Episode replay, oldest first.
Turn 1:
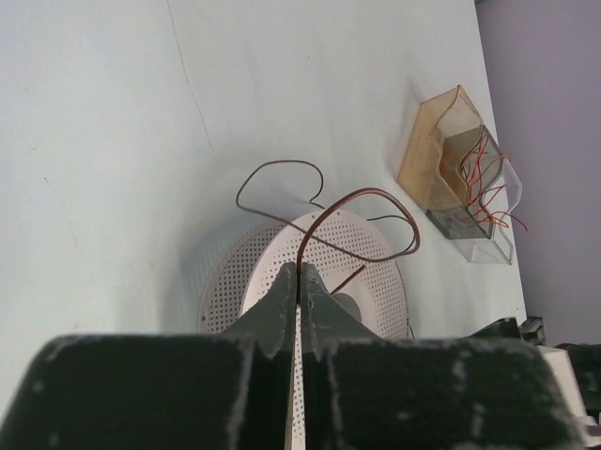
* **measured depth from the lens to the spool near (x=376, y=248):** 349 mm.
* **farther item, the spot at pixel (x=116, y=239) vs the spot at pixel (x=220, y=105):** The spot at pixel (x=220, y=105).
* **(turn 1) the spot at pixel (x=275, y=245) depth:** 273 mm.
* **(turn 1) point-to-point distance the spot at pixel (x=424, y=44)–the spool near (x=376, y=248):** 415 mm.
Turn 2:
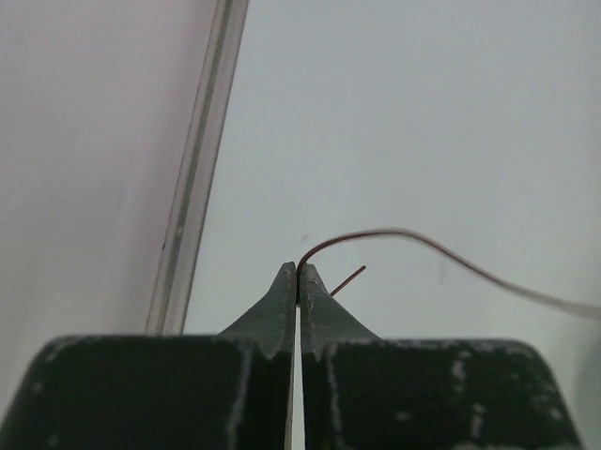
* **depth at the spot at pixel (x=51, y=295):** 309 mm.
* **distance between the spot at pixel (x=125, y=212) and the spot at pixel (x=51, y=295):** 94 mm.
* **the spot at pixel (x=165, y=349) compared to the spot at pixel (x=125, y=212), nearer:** The spot at pixel (x=165, y=349).
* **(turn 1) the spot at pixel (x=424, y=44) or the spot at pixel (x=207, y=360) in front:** The spot at pixel (x=207, y=360).
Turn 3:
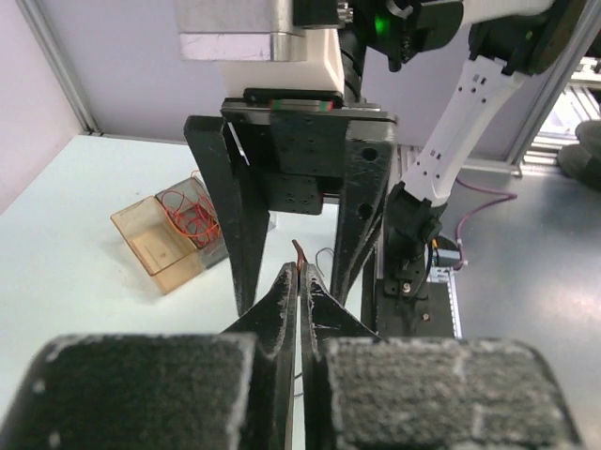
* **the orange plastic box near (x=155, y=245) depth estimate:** 661 mm.
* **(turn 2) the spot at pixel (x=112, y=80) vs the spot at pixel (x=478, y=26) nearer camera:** The spot at pixel (x=112, y=80).
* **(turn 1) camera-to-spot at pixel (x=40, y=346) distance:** 227 mm.
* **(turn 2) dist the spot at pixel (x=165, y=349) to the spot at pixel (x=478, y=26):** 475 mm.
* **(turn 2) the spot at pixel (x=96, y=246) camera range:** 334 mm.
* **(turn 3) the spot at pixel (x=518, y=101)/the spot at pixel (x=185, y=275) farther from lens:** The spot at pixel (x=518, y=101).
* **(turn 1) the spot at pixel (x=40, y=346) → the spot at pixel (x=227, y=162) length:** 193 mm.
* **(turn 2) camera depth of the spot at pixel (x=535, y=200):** 364 mm.
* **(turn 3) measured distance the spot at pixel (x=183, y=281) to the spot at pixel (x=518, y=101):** 731 mm.
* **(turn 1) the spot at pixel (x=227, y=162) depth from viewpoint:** 328 mm.
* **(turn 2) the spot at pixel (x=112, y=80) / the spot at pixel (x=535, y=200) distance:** 422 mm.
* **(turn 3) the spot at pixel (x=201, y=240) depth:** 626 mm.
